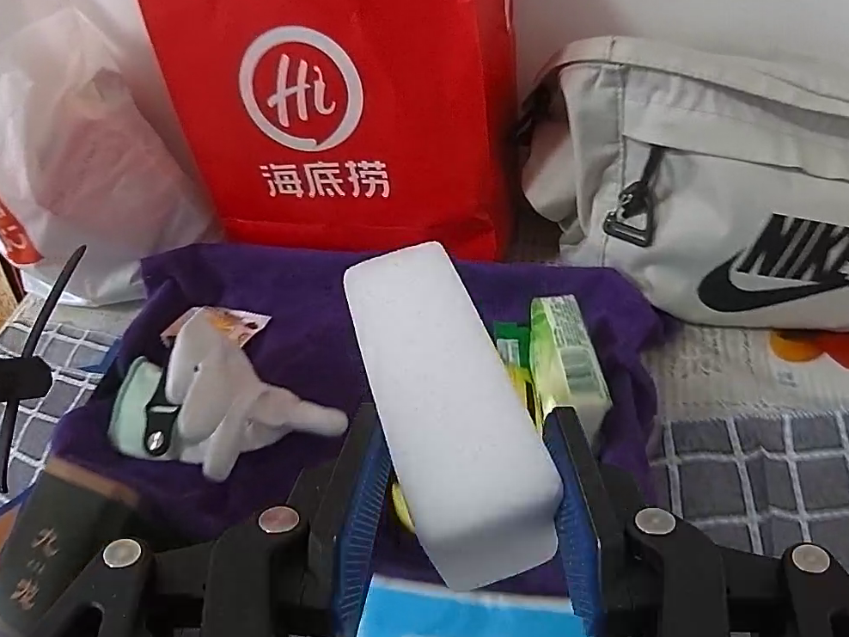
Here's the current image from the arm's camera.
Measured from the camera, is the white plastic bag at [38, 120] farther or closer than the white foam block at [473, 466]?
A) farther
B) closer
A
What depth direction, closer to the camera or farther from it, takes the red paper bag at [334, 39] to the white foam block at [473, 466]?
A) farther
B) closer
B
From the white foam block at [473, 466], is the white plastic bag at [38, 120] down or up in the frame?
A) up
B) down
A
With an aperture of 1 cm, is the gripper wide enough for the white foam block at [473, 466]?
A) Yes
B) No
B
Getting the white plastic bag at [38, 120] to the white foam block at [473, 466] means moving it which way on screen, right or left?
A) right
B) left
A
